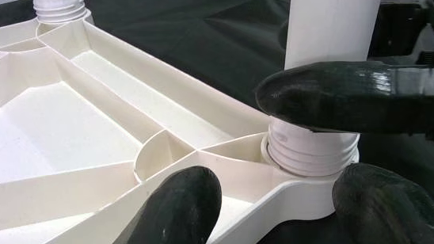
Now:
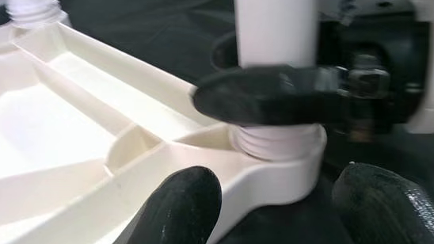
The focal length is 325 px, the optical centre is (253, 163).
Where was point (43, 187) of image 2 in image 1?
[71, 189]
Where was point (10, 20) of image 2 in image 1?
[36, 16]
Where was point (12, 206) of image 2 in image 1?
[38, 207]
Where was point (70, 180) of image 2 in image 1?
[99, 184]
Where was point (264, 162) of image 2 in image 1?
[297, 177]
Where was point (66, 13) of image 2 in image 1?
[90, 12]
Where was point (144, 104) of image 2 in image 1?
[167, 109]
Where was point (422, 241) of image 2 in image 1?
on the gripper
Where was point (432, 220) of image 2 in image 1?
on the gripper
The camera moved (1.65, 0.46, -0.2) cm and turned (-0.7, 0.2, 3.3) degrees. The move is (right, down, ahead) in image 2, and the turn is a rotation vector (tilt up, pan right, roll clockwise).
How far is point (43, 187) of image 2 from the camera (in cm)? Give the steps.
Match in image 1: (71, 189)
Lens distortion: small
With the camera's turn undone = (71, 189) rotated by (0.7, -0.2, -3.3) degrees = (71, 196)
Shift in x = 71 - 43 = 28 px
Pixels from centre = 71 - 253 = -182 px
Depth = (focal length × move right - pixels from centre × move ahead) / shift = (325 × 1.65 - (-182) × (-0.2)) / 28 = (536.25 - 36.4) / 28 = 499.85 / 28 = 17.9 cm
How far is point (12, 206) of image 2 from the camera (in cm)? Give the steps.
Match in image 1: (38, 207)
Lens distortion: small
With the camera's turn undone = (38, 207) rotated by (0.7, -0.2, -3.3) degrees = (40, 215)
Shift in x = 40 - 12 = 28 px
Pixels from centre = 40 - 253 = -213 px
Depth = (focal length × move right - pixels from centre × move ahead) / shift = (325 × 1.65 - (-213) × (-0.2)) / 28 = (536.25 - 42.6) / 28 = 493.65 / 28 = 17.6 cm
